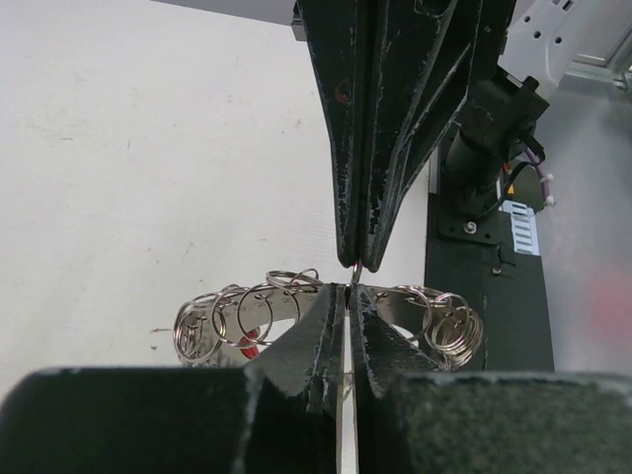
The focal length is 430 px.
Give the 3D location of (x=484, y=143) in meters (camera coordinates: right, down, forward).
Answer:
(0.166, -0.092, 0.409)

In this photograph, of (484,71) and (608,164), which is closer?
(484,71)

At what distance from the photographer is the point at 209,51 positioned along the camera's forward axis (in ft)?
1.98

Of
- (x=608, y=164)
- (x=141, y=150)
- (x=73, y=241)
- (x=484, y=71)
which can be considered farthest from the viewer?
(x=608, y=164)

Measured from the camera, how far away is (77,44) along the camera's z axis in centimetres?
59.2

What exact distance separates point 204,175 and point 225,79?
0.544 ft

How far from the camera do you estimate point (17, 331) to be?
1.247 feet

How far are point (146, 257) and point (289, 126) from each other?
0.23m

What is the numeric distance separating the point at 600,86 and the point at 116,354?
74.9cm

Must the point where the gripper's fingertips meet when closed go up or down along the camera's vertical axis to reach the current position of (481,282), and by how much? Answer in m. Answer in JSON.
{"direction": "down", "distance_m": 0.028}

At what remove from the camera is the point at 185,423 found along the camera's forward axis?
32mm

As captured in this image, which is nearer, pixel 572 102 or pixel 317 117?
pixel 317 117

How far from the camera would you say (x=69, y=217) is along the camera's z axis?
444mm

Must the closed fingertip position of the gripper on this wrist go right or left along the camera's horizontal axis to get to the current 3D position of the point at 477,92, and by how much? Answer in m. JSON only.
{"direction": "right", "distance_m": 0.143}

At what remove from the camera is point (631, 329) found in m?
0.41

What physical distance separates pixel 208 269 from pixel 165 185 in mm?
117

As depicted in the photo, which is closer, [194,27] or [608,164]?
[608,164]

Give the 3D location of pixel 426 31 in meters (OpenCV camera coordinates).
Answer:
(0.028, -0.053, 0.107)

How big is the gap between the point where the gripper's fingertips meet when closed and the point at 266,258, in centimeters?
29.0

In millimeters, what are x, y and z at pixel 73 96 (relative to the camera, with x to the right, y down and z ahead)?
(-290, -169, 538)

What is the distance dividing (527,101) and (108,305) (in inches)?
16.59

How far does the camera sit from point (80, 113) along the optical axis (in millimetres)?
523

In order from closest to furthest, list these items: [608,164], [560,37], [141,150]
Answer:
[560,37], [141,150], [608,164]

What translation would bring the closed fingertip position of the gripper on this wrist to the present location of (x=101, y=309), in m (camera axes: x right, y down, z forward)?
(-0.201, 0.045, 0.245)

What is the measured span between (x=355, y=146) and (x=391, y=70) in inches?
0.90

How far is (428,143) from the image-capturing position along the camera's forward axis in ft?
0.50

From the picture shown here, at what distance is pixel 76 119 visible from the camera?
1.697 feet
